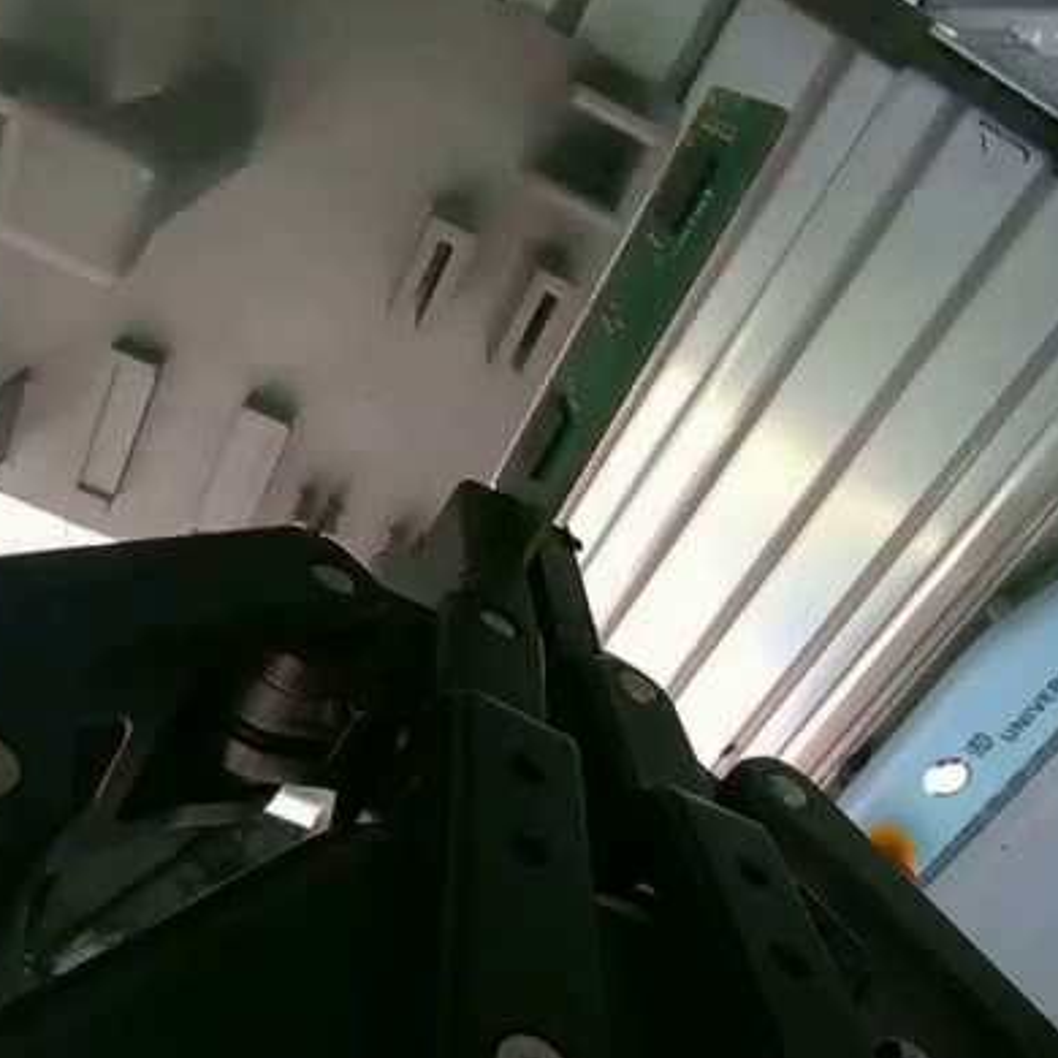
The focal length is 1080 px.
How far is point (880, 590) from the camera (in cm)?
41.0
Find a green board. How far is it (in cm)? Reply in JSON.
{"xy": [722, 150], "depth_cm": 15.2}
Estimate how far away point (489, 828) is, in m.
0.084
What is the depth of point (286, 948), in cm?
7.5
